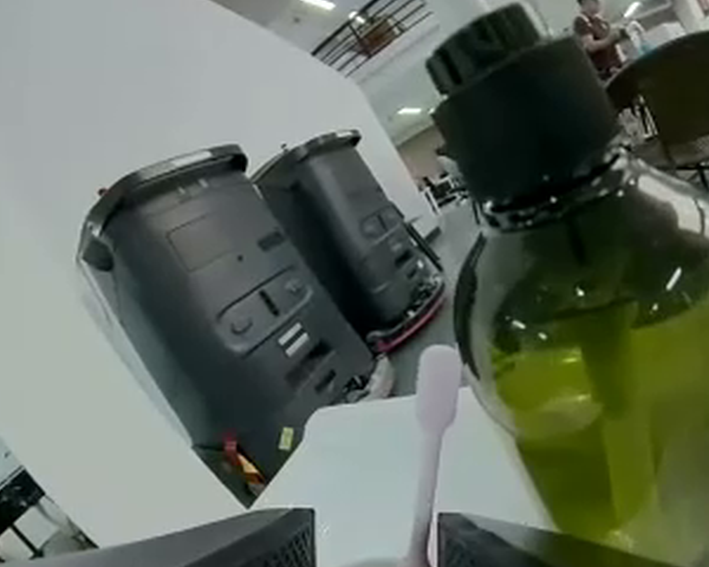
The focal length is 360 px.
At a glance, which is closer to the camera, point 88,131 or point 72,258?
point 72,258

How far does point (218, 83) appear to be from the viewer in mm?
2147

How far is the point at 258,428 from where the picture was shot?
903mm

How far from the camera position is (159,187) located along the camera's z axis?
89.2 centimetres

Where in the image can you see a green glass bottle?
(613,365)

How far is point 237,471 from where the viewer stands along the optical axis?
0.93m

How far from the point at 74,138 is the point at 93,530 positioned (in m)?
1.61

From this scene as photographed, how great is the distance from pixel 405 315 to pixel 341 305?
0.983ft

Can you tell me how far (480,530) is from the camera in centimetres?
8.2

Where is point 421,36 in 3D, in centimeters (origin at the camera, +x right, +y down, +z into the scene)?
(90.2, -349.0, 457.8)

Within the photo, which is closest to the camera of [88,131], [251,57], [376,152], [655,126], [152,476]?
[152,476]

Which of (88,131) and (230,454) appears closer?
(230,454)

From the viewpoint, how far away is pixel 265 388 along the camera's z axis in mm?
927

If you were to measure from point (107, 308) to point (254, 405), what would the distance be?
58.7cm

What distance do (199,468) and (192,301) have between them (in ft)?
1.46

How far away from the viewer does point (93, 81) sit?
147.8 centimetres

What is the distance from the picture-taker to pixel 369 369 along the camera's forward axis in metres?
1.23

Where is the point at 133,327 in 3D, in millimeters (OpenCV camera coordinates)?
(-646, 111, 947)
